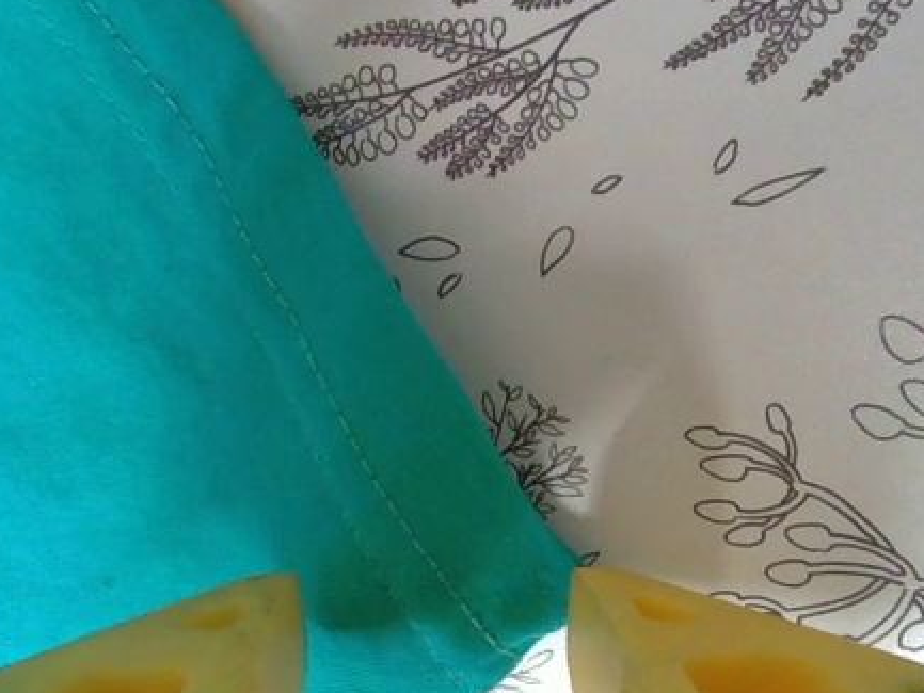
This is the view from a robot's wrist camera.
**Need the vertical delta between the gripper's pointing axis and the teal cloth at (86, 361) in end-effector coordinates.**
1.9 centimeters up

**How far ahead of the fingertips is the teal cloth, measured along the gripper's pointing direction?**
About 2.3 centimeters

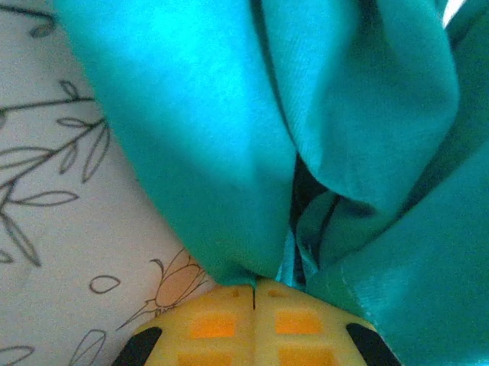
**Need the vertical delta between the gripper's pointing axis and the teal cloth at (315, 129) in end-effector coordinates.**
5.5 centimeters up

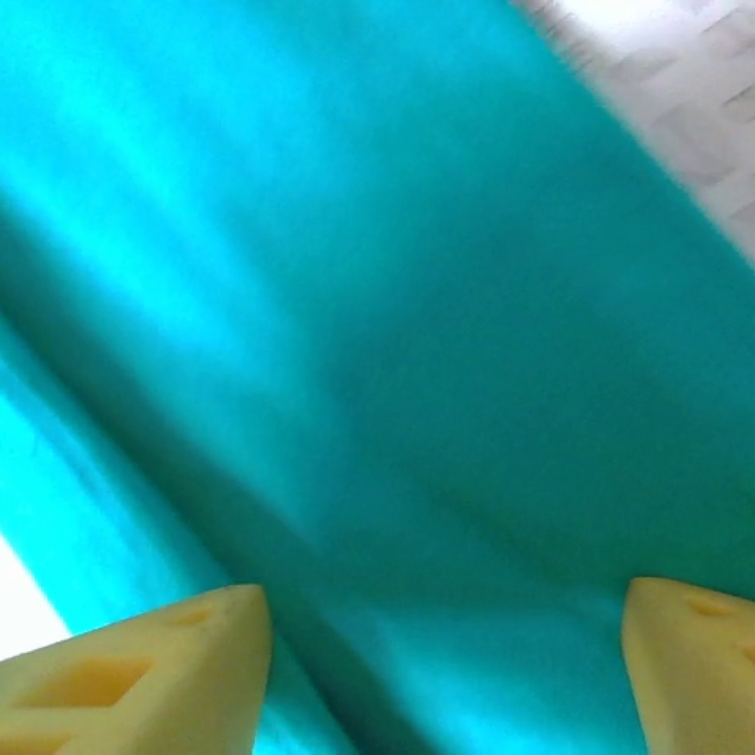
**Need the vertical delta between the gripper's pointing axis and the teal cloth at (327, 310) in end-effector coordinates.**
3.9 centimeters up

